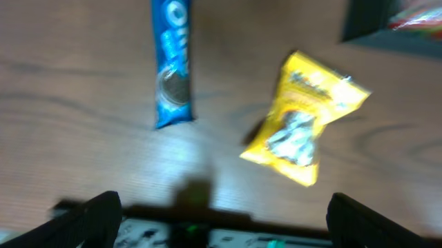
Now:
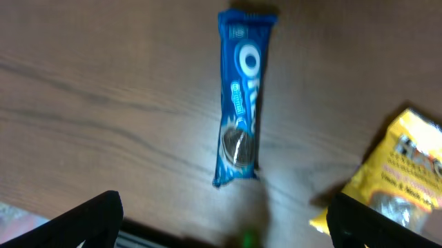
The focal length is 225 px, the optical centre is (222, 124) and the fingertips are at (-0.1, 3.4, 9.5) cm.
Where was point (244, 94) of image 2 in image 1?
[174, 40]
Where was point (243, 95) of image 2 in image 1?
[173, 41]
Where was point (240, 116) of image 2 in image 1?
[173, 60]
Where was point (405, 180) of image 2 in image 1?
[299, 99]
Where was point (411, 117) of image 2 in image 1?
[298, 56]
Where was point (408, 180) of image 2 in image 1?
[301, 98]
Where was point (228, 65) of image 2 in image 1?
[158, 18]
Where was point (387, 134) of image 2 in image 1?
[284, 70]
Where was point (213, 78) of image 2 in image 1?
[147, 39]
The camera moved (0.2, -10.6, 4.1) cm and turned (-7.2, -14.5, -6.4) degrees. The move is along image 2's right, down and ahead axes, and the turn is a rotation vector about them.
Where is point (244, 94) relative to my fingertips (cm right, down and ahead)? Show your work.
In image 1: (174, 40)
Lens distortion: small
Corrected for the turn = (174, 40) rotated by (7.2, 14.5, 6.4) degrees = (242, 6)
Disparity in y = 6 - 94 = -88 px
Pixels from centre = 6 - 124 = -118 px
Depth = (focal length * move down - pixels from centre * move ahead) / disparity = (225 * (-10.6) - (-118) * 4.1) / (-88) = (-2385 - (-483.8)) / (-88) = -1901.2 / (-88) = 21.6 cm
Right of the camera = (x - centre x) * depth / focal length = (244 - 222) * 21.6 / 225 = 2.1 cm
Down from the camera = (y - centre y) * depth / focal length = (94 - 124) * 21.6 / 225 = -2.9 cm
Offset = (right, down, depth) - fingertips = (2.1, -2.9, 21.6) - (-0.1, 3.4, 9.5) = (2.2, -6.3, 12.1) cm
Between the fingers? no
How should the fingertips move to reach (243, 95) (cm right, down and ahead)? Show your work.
In image 1: (173, 41)
Lens distortion: small
Corrected for the turn = (173, 41) rotated by (7.2, 14.5, 6.4) degrees = (241, 7)
Disparity in y = 7 - 95 = -88 px
Pixels from centre = 7 - 124 = -117 px
Depth = (focal length * move down - pixels from centre * move ahead) / disparity = (225 * (-10.6) - (-117) * 4.1) / (-88) = (-2385 - (-479.7)) / (-88) = -1905.3 / (-88) = 21.7 cm
Right of the camera = (x - centre x) * depth / focal length = (243 - 222) * 21.7 / 225 = 2.0 cm
Down from the camera = (y - centre y) * depth / focal length = (95 - 124) * 21.7 / 225 = -2.8 cm
Offset = (right, down, depth) - fingertips = (2.0, -2.8, 21.7) - (-0.1, 3.4, 9.5) = (2.1, -6.2, 12.2) cm
Between the fingers? no
